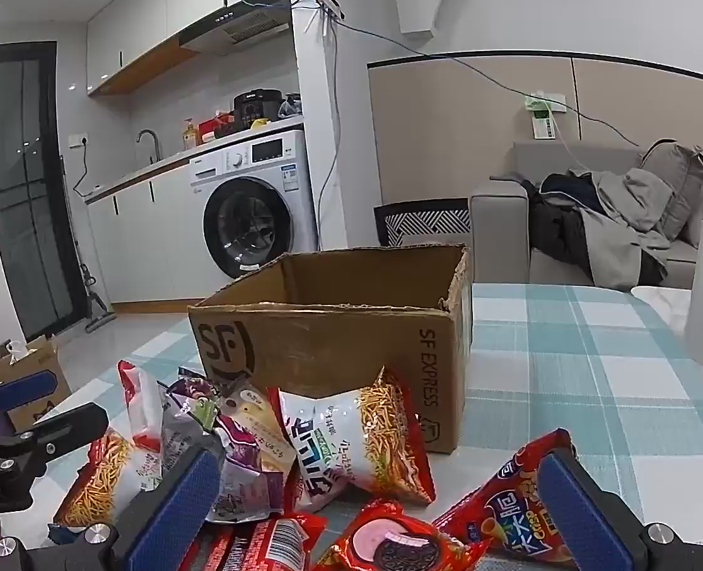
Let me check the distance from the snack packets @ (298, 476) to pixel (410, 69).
About 275.3 centimetres
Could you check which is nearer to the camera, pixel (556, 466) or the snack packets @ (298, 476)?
Pixel (556, 466)
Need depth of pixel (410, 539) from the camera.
About 15.2 centimetres
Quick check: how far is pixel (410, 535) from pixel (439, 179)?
About 258.5 centimetres
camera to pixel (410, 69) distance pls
About 238.2 centimetres
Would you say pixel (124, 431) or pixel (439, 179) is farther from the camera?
Pixel (439, 179)
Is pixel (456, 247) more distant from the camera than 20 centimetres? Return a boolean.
True
